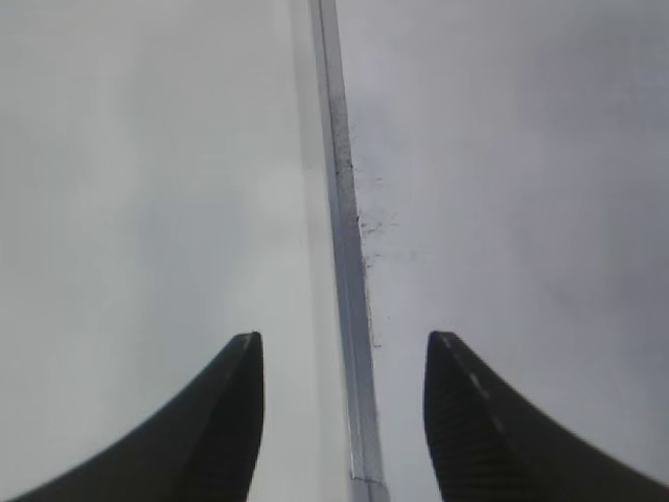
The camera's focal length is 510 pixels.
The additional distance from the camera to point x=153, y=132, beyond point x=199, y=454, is 26.3 cm.
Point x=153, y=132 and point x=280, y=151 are 8.5 cm apart.
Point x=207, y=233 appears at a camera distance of 31.8 cm.
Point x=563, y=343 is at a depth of 29.2 cm.
